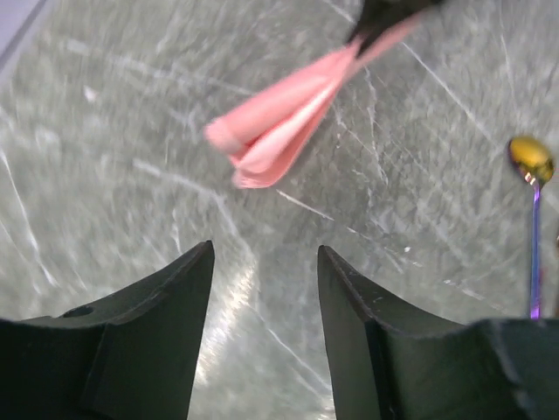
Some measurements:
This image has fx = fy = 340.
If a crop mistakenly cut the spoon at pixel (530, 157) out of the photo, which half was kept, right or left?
left
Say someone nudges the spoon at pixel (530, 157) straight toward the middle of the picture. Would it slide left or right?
left
